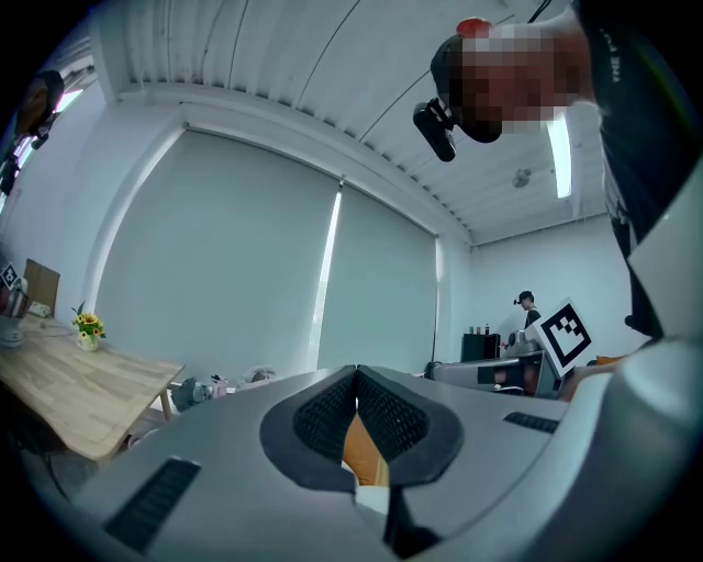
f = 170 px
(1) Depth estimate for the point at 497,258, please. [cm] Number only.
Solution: 237.0
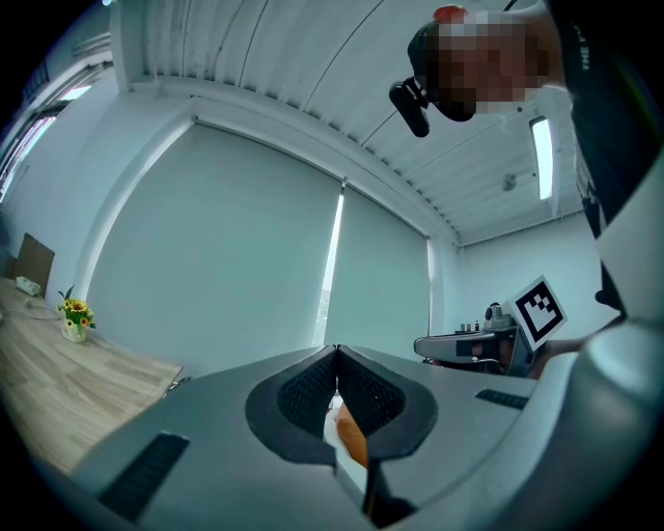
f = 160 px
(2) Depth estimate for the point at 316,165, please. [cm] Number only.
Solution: 145.2
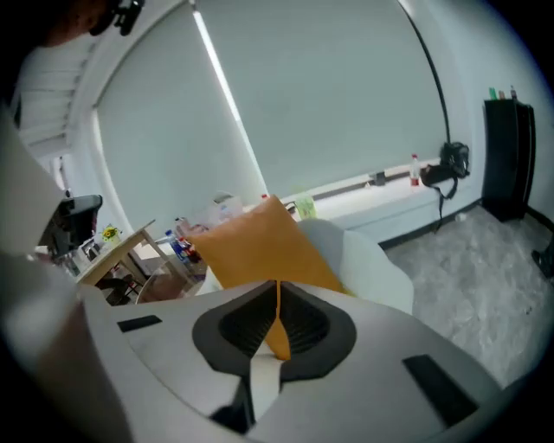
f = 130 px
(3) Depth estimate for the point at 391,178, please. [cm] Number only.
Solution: 77.9
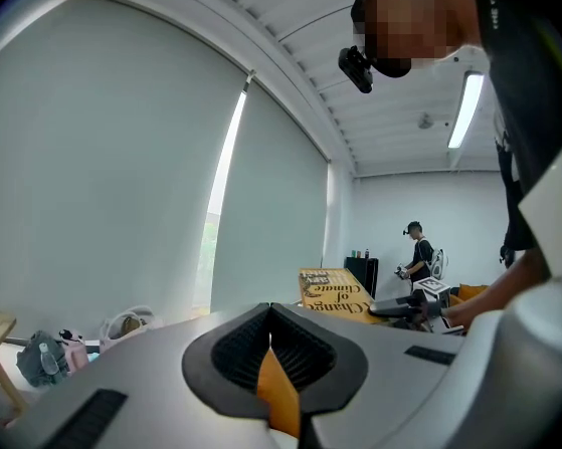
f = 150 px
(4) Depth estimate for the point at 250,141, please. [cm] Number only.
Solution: 114.7
